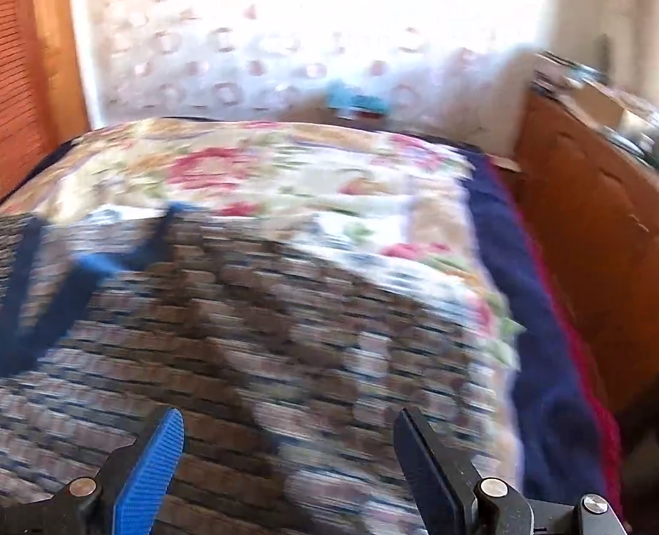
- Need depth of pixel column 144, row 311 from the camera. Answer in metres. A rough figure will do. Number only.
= 0.25
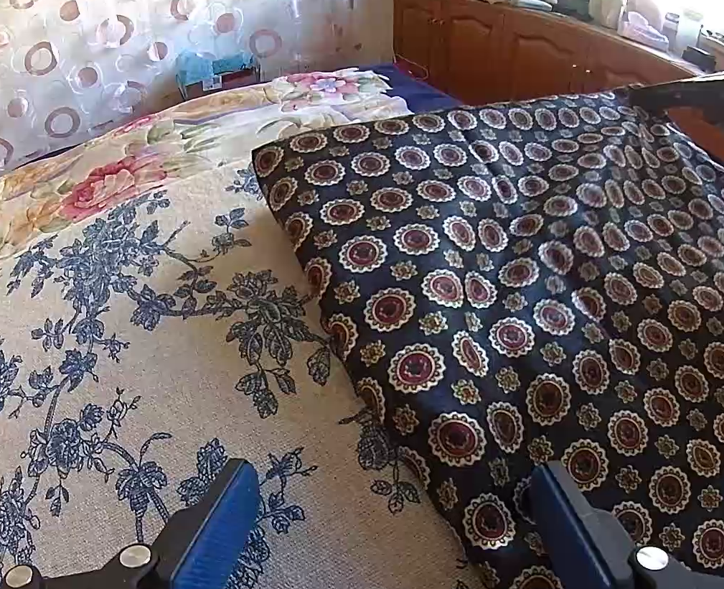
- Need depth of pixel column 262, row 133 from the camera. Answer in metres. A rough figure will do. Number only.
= 0.95
